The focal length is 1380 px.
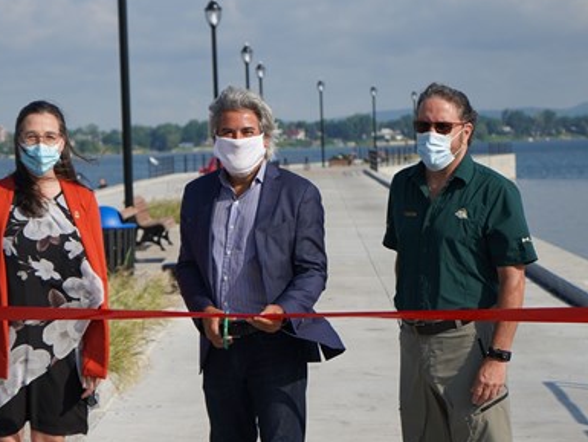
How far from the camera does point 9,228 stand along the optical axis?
5.14m

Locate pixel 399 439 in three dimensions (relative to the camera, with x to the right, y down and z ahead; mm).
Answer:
(593, 1231, 7812)

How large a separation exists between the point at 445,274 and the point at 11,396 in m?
1.68

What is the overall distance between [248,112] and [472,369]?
4.07ft

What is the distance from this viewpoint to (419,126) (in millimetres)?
5042

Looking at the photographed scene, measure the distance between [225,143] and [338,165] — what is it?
238 ft

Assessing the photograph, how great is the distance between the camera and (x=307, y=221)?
511cm

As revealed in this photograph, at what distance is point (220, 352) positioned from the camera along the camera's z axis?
5.12 m

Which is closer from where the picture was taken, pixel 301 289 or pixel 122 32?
pixel 301 289

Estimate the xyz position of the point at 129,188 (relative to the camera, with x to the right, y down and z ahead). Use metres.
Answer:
(-2.35, -0.46, 19.62)

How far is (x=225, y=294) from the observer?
508 cm

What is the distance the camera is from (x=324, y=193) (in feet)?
134

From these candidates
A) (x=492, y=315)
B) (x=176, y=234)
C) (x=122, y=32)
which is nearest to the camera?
(x=492, y=315)

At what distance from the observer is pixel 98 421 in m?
8.41

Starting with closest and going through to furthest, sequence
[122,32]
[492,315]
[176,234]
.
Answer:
[492,315] → [122,32] → [176,234]

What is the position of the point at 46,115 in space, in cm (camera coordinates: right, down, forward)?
(-95, -41, 528)

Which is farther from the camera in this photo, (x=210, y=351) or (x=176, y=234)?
(x=176, y=234)

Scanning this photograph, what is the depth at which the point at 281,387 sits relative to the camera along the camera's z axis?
16.5ft

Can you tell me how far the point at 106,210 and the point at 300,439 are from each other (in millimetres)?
11304

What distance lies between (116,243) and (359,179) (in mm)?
37273

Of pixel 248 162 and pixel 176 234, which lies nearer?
pixel 248 162

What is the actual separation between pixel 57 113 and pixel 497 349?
190 cm

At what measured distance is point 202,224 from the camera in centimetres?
513
